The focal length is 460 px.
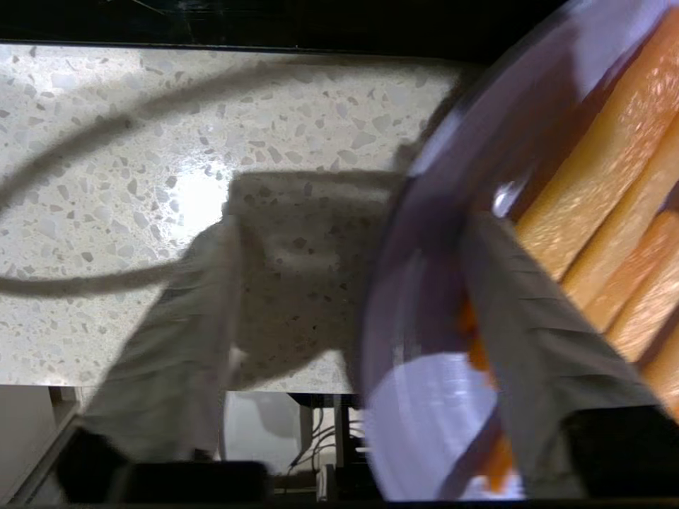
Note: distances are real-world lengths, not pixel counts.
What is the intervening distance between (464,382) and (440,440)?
0.063 ft

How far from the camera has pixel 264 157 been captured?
126mm

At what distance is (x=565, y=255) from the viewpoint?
0.120 metres

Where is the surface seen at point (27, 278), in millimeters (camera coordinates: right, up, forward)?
(-97, -7, 136)

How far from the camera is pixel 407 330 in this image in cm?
12.6

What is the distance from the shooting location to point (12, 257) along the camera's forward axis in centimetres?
13.4

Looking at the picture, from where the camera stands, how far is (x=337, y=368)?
0.153m

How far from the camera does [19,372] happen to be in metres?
0.149

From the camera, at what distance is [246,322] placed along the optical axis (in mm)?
145

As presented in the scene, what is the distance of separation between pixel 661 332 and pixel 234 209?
0.410 ft

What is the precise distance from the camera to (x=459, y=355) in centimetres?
13.3

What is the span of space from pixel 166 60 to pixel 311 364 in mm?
100

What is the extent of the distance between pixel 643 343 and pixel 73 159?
16.5 cm

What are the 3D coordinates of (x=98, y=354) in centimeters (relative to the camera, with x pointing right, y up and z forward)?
(-8.0, -3.3, 14.7)

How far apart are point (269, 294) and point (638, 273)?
0.101 metres

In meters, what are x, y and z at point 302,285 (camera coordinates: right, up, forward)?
(-0.012, -0.010, 0.141)

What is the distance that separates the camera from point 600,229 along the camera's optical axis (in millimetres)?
121
